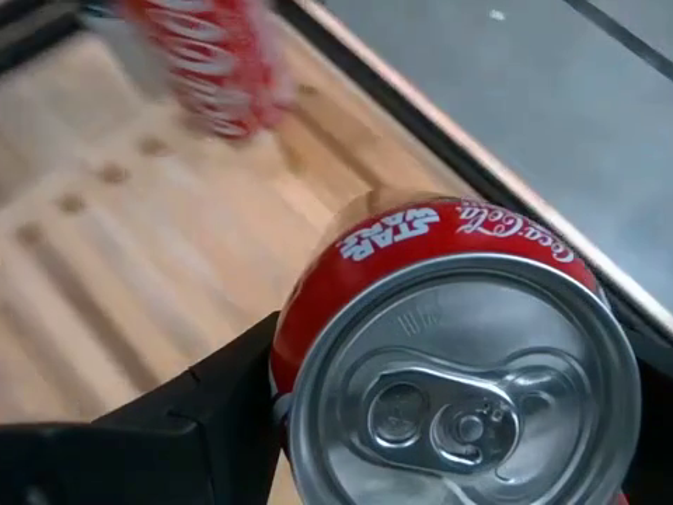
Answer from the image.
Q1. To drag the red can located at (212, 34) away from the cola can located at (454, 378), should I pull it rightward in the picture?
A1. no

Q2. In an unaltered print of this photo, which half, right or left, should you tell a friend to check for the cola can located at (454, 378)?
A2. right

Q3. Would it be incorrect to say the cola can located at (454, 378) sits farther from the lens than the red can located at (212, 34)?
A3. yes

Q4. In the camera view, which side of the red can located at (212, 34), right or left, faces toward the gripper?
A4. right

